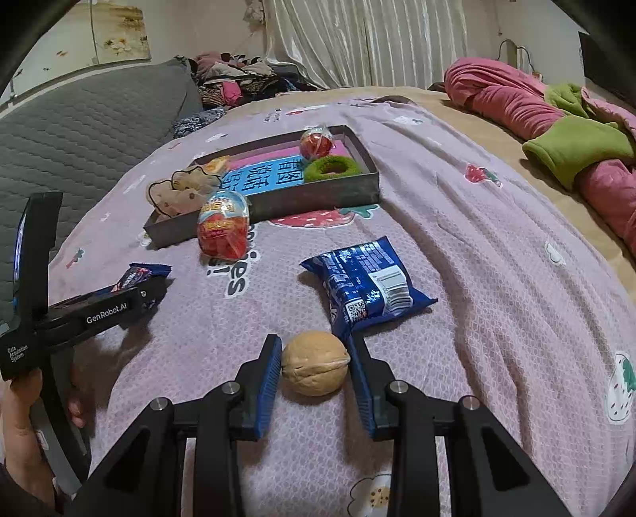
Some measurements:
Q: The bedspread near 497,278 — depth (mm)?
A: roughly 146 mm
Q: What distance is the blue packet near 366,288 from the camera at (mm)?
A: roughly 140 mm
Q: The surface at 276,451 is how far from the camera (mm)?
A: roughly 101 mm
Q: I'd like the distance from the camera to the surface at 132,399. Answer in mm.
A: roughly 125 mm
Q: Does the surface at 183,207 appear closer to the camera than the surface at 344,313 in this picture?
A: nope
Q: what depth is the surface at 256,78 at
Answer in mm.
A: roughly 1374 mm
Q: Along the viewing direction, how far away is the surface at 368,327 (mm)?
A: roughly 146 mm
